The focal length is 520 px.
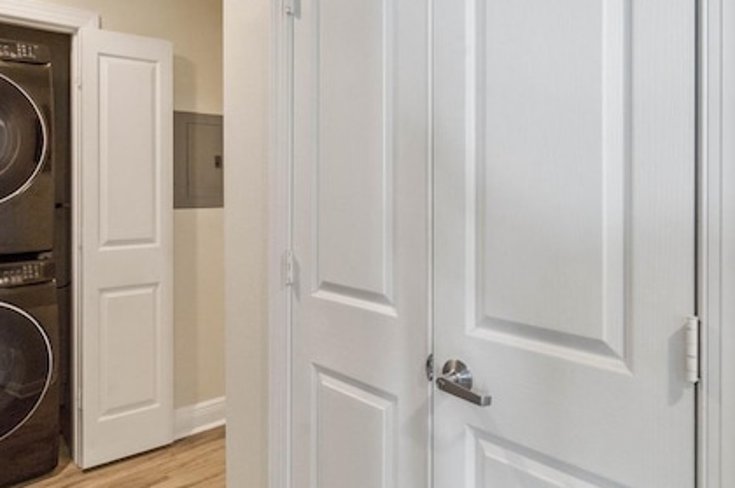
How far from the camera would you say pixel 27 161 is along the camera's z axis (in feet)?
7.34

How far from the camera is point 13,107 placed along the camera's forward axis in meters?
2.17

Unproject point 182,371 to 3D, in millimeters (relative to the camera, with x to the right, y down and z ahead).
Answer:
(-1098, 748, 3002)

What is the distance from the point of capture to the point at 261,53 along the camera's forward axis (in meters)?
1.52

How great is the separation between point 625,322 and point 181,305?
256cm

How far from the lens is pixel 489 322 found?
107cm

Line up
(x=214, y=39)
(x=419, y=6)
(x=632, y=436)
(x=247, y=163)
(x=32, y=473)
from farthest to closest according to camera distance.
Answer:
(x=214, y=39) → (x=32, y=473) → (x=247, y=163) → (x=419, y=6) → (x=632, y=436)

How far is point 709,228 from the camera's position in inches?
31.8

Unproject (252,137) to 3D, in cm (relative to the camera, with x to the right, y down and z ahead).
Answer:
(-37, -34, 159)

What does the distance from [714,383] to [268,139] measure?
3.83 feet

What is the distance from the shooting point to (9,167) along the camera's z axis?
7.16 feet

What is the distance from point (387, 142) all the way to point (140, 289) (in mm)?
1974

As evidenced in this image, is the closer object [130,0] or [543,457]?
[543,457]

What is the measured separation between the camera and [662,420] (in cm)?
87

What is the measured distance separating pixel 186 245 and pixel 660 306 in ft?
8.47

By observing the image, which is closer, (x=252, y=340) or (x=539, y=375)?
(x=539, y=375)

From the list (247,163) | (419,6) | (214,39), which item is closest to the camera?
(419,6)

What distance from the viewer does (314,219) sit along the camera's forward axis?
140 cm

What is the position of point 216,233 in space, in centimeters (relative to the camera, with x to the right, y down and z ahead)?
(-93, -7, 308)

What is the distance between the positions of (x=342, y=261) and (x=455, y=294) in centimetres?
34

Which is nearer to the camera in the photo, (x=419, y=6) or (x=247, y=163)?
(x=419, y=6)

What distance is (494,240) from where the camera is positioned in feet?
3.42

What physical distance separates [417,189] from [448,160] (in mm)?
102
